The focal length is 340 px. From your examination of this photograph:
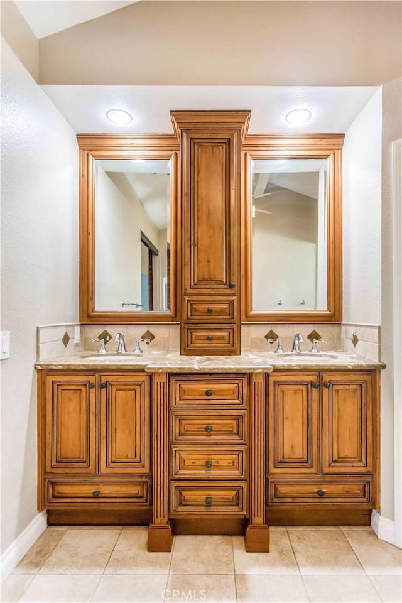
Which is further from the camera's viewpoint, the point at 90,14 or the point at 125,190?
the point at 125,190

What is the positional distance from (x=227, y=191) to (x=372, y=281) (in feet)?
3.38

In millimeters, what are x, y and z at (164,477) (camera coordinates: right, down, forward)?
(-188, 914, 1774)

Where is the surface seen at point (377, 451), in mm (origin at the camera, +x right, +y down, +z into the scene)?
(981, 835, 1892)

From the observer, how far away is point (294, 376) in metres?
1.90

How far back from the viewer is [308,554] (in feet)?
5.57

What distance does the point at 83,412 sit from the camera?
1904 millimetres

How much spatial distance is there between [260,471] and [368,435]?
0.66 meters

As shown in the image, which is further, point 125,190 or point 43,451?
point 125,190

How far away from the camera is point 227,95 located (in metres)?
1.99

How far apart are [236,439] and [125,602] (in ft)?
2.70

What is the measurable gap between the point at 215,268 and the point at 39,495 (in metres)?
1.63

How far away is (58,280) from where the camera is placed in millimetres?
2156

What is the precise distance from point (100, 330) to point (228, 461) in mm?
1289

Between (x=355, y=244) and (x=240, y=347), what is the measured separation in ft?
3.34

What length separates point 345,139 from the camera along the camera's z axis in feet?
7.95

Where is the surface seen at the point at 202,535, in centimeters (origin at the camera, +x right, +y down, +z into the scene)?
(1, 126, 183)

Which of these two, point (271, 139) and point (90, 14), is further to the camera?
point (271, 139)

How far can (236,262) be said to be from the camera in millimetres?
2158

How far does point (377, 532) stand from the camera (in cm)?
185

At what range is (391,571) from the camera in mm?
1599
